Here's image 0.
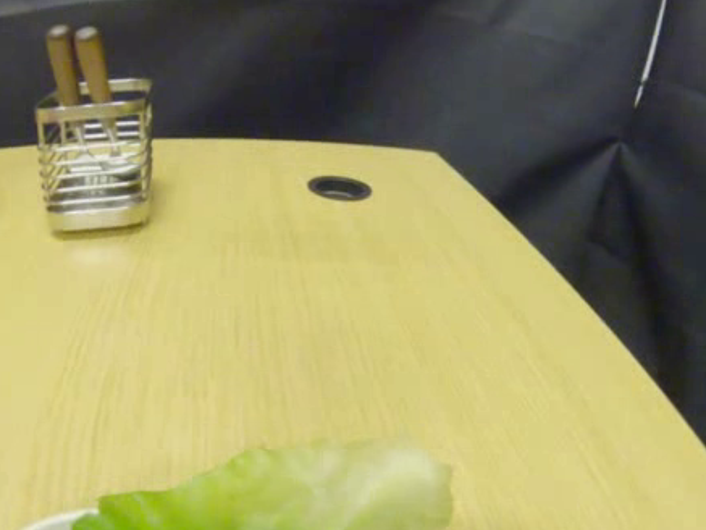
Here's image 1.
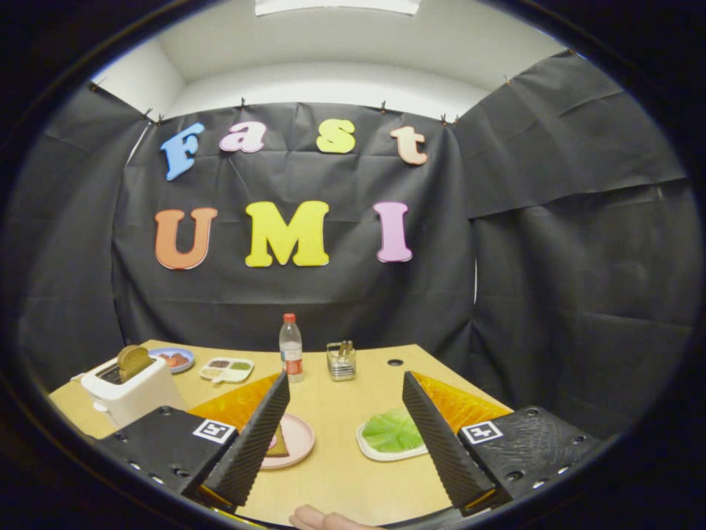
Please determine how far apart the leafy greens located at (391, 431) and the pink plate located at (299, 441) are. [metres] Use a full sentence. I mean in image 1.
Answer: Measured in 3D, the distance from the leafy greens located at (391, 431) to the pink plate located at (299, 441) is 0.181 meters.
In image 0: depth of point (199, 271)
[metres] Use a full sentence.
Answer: Relative to the camera, point (199, 271) sits at a depth of 0.328 meters.
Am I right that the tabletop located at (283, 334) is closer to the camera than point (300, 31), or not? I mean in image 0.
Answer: Yes.
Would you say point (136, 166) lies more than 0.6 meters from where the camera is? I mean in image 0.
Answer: No.
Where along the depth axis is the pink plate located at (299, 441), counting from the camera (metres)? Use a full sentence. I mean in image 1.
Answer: Along the camera's viewing axis, the pink plate located at (299, 441) is 0.306 meters out.
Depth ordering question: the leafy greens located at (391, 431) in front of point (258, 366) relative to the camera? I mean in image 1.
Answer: Yes.
